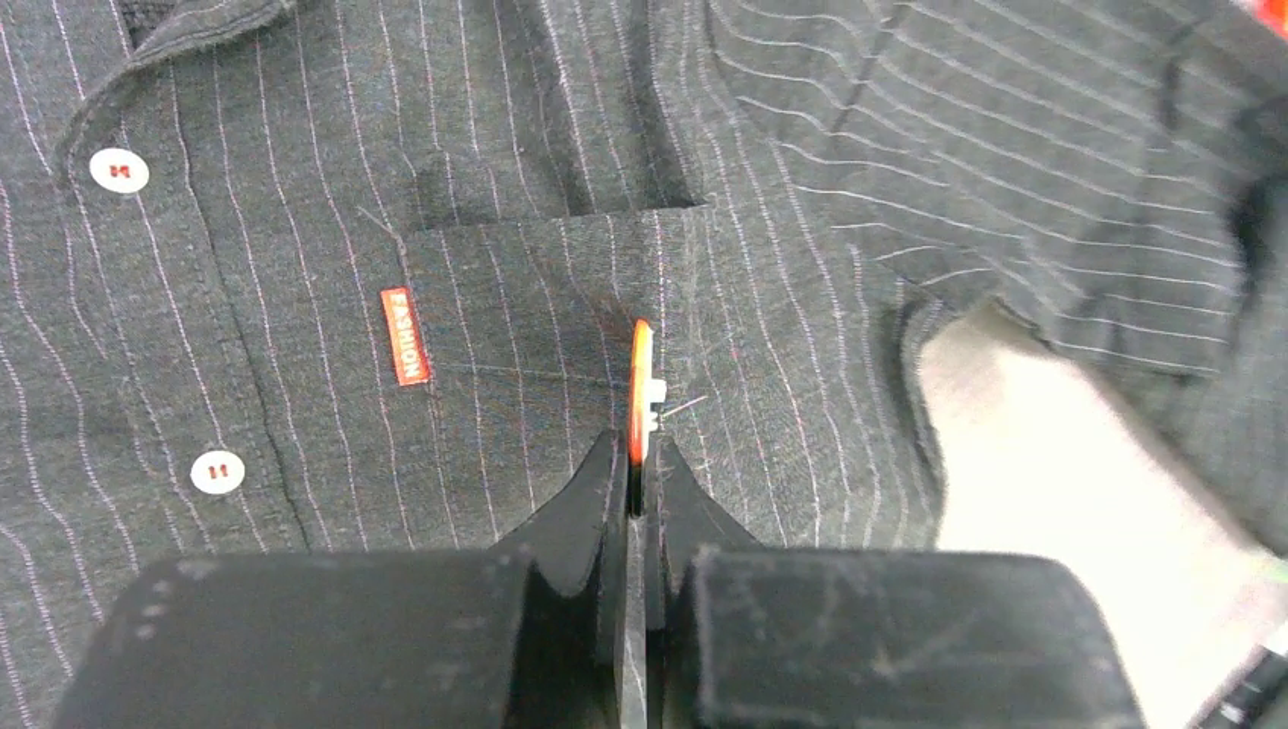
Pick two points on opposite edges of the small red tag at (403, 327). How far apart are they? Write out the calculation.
Physical span ≈ 2.8 cm
Edges: (395, 288), (416, 383)
Span in pixels = √((416 − 395)² + (383 − 288)²) = 97 px
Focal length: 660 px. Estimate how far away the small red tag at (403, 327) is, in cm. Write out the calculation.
Depth = focal length × physical span ÷ span in pixels = 660 × 2.8 ÷ 97 = 19.1 cm
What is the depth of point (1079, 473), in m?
0.278
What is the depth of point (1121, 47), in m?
0.266
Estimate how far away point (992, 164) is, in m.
0.255
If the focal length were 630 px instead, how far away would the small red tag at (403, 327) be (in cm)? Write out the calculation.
Depth = focal length × physical span ÷ span in pixels = 630 × 2.8 ÷ 97 = 18.2 cm
